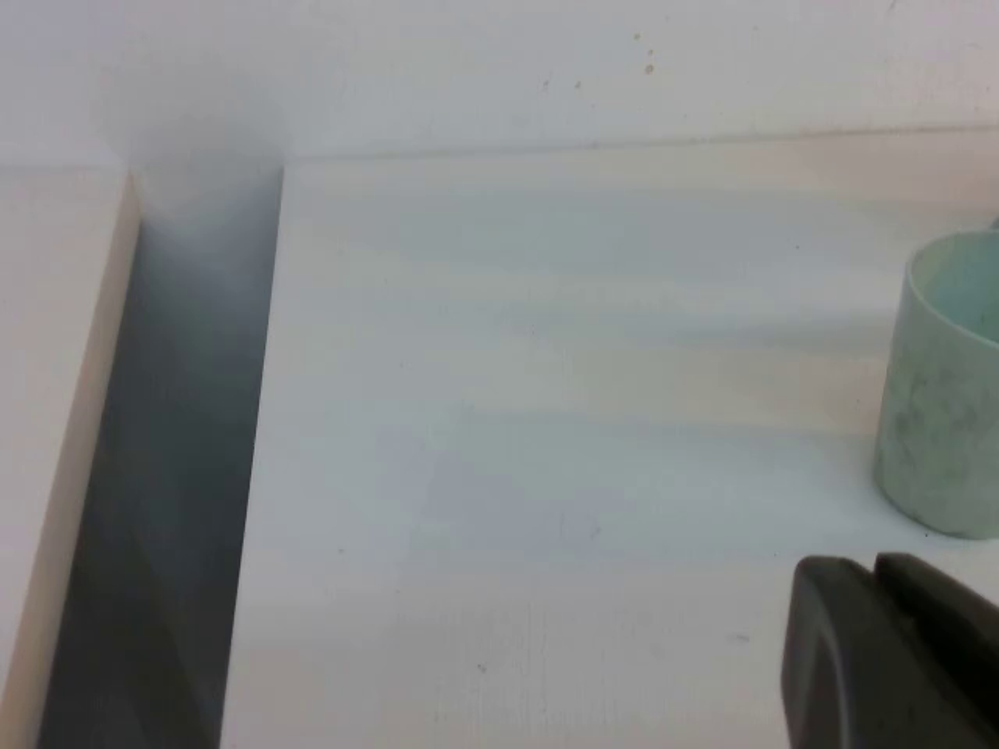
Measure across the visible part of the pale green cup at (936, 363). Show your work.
Actual span ≈ 10.2 cm
Endpoints: (936, 239), (936, 531)
Span in pixels = 531 − 239 = 292 px
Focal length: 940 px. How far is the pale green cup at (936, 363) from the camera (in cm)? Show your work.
Distance from the camera = focal length × actual span / span in pixels = 940 × 10.2 / 292 = 32.8 cm
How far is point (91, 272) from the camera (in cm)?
51.5
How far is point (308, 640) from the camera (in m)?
0.311
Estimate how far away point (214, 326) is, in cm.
69.0
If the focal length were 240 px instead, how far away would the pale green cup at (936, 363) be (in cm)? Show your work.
Distance from the camera = focal length × actual span / span in pixels = 240 × 10.2 / 292 = 8.4 cm
